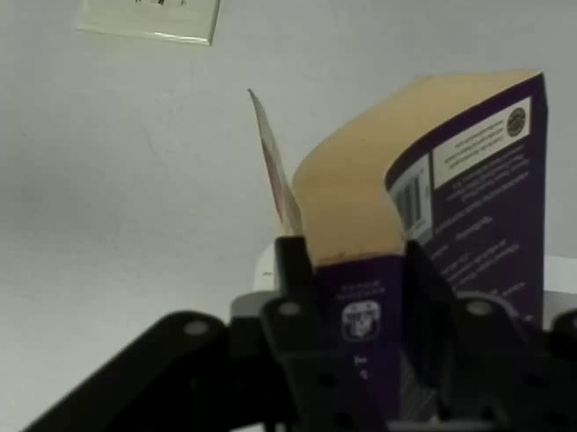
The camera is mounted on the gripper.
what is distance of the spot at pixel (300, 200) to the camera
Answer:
16.3cm
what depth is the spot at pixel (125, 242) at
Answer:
51.2cm
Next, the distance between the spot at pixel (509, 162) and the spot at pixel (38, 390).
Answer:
39.6cm
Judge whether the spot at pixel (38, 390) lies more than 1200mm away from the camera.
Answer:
no
